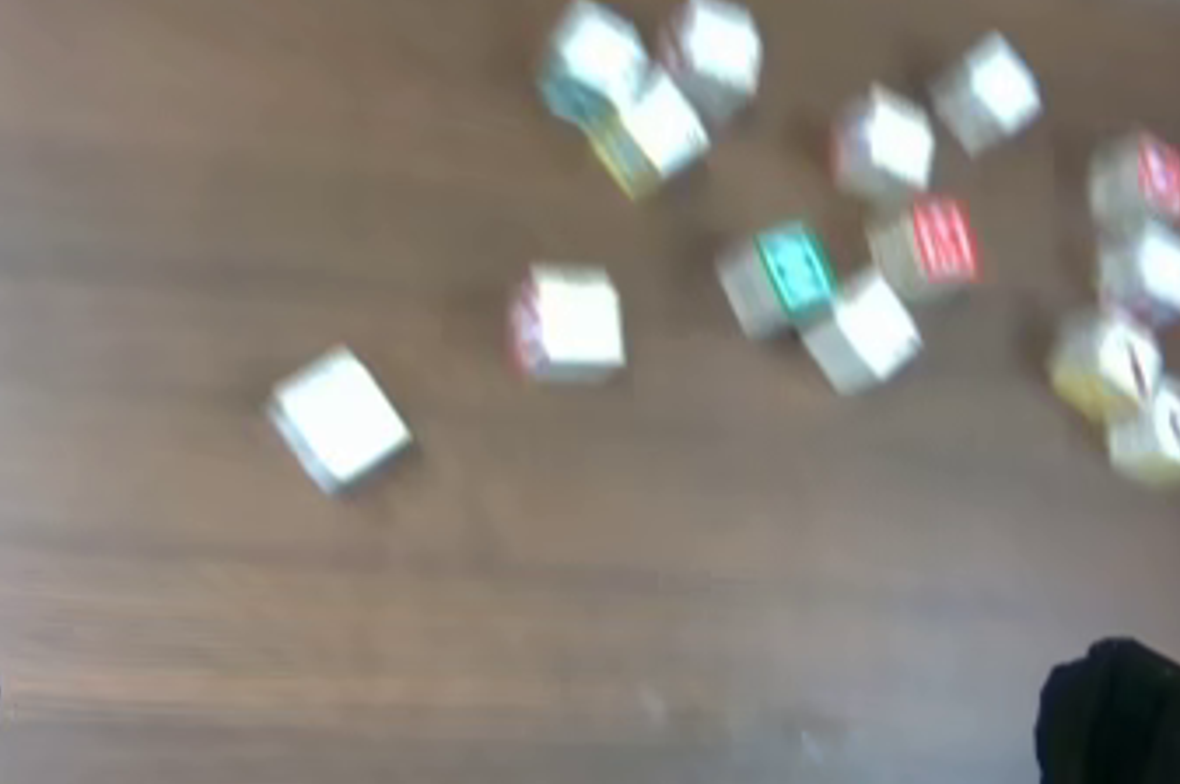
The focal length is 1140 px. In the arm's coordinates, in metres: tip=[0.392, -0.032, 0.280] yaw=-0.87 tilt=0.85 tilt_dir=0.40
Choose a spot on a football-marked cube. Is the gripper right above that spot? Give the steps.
Football-marked cube: pixel (337, 421)
Spot straight below the gripper: (217, 708)
Error right in the image ≈ 0.028 m
Error up in the image ≈ 0.090 m
Image right, in the arm's axes = (cos(yaw), sin(yaw)) = (cos(-0.87), sin(-0.87)) = (0.645, -0.764)
Image up, in the arm's axes = (-sin(yaw), cos(yaw)) = (0.764, 0.645)
Move = error right * image right + error up * image up = 0.028 * (0.645, -0.764) + 0.090 * (0.764, 0.645) = (0.087, 0.037) m
Target = tip + move = (0.392, -0.032) + (0.087, 0.037) = (0.479, 0.005) m
Length of the move = sqrt(0.087^2 + 0.037^2) = 0.095 m
Lined up (within 0.02 m)? 0.095 >= 0.02, so no
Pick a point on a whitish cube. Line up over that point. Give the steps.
Whitish cube: pixel (859, 344)
Spot straight below the gripper: (217, 708)
Error right in the image ≈ 0.234 m
Error up in the image ≈ 0.140 m
Image right, in the arm's axes = (cos(yaw), sin(yaw)) = (cos(-0.87), sin(-0.87)) = (0.645, -0.764)
Image up, in the arm's axes = (-sin(yaw), cos(yaw)) = (0.764, 0.645)
Move = error right * image right + error up * image up = 0.234 * (0.645, -0.764) + 0.140 * (0.764, 0.645) = (0.258, -0.088) m
Target = tip + move = (0.392, -0.032) + (0.258, -0.088) = (0.650, -0.120) m
Length of the move = sqrt(0.258^2 + (-0.088)^2) = 0.273 m
Already lined up (within 0.02 m)? 0.273 >= 0.02, so no
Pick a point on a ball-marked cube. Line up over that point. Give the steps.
Ball-marked cube: pixel (565, 316)
Spot straight below the gripper: (217, 708)
Error right in the image ≈ 0.108 m
Error up in the image ≈ 0.136 m
Image right, in the arm's axes = (cos(yaw), sin(yaw)) = (cos(-0.87), sin(-0.87)) = (0.645, -0.764)
Image up, in the arm's axes = (-sin(yaw), cos(yaw)) = (0.764, 0.645)
Move = error right * image right + error up * image up = 0.108 * (0.645, -0.764) + 0.136 * (0.764, 0.645) = (0.174, 0.005) m
Target = tip + move = (0.392, -0.032) + (0.174, 0.005) = (0.566, -0.027) m
Length of the move = sqrt(0.174^2 + 0.005^2) = 0.174 m
Already lined up (within 0.02 m)? 0.174 >= 0.02, so no
